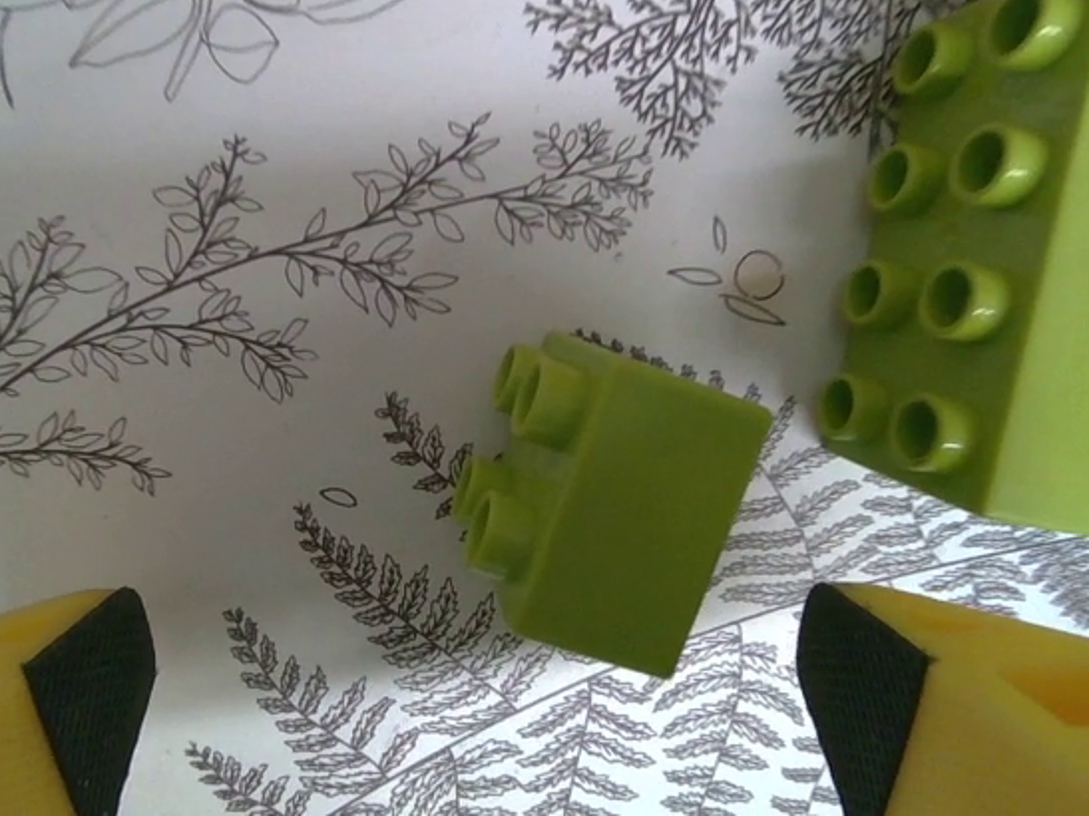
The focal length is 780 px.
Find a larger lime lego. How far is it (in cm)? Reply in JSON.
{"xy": [980, 299], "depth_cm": 8.5}
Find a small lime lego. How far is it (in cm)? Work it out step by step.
Pixel: (632, 496)
Opposite edges: (544, 642), (648, 362)
Size in the image = √((648 − 544)² + (642 − 362)²) = 299 px
Real size ≈ 3.3 cm
Distance = focal length × real size ÷ size in the image = 780 × 3.3 ÷ 299 = 8.6 cm
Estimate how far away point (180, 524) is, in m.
0.107
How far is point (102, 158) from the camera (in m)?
0.101
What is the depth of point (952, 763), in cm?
6.5
